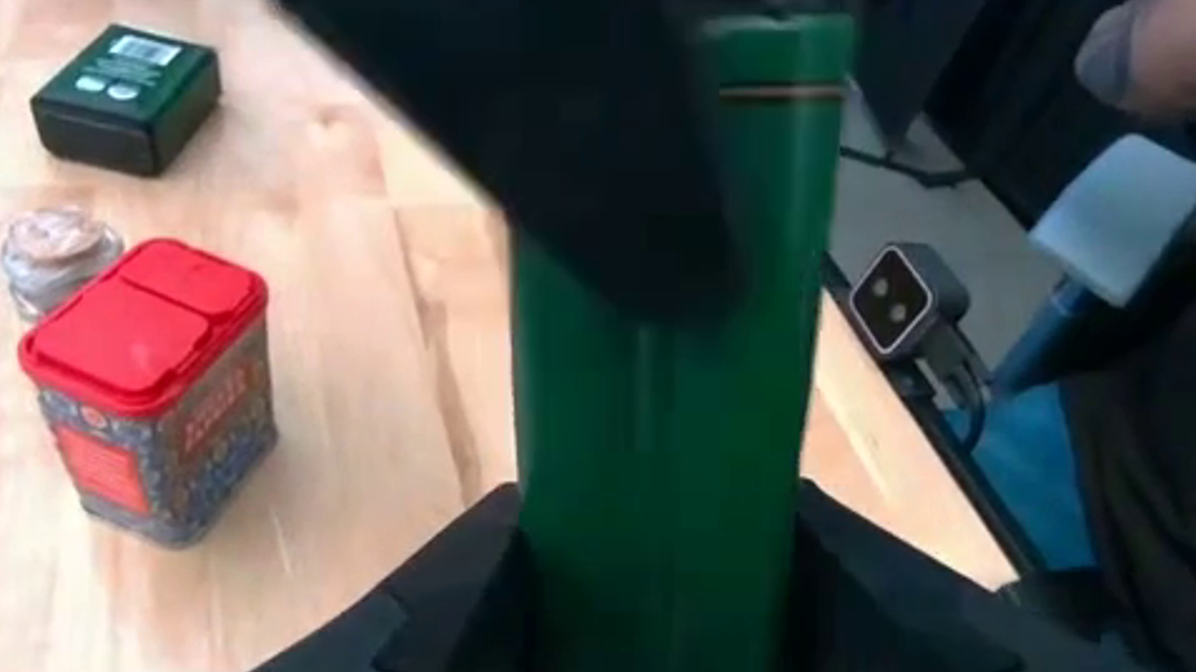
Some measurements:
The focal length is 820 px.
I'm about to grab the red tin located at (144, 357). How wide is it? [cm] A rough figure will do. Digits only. 8
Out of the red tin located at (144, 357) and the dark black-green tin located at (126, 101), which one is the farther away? dark black-green tin
